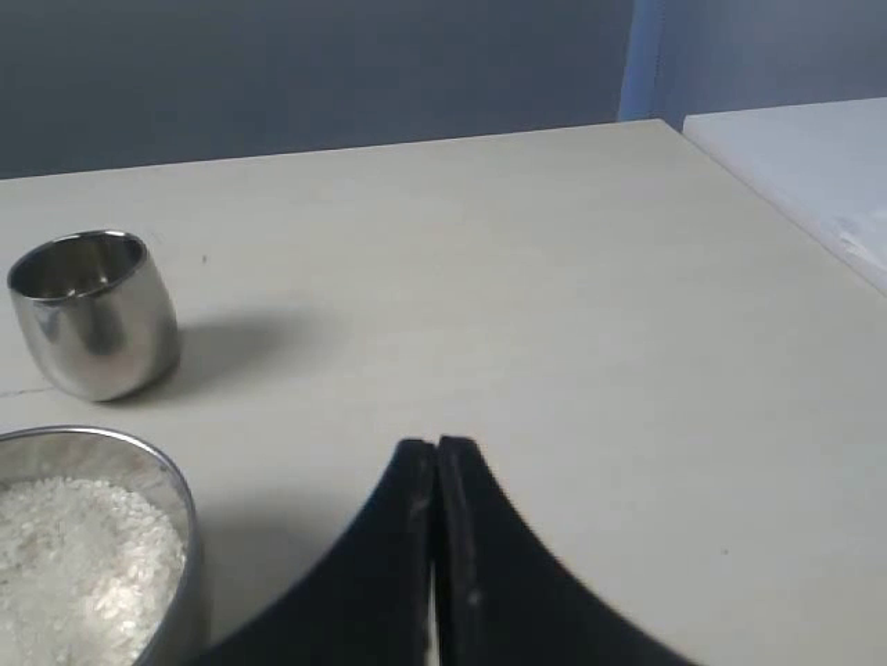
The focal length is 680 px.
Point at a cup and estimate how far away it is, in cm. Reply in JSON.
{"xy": [90, 299], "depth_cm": 33.6}
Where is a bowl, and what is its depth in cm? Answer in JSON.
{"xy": [72, 451], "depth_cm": 27.7}
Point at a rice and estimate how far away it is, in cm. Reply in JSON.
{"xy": [90, 555], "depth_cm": 25.8}
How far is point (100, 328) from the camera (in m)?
0.35
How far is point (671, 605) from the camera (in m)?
0.28
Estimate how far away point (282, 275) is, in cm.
48.1
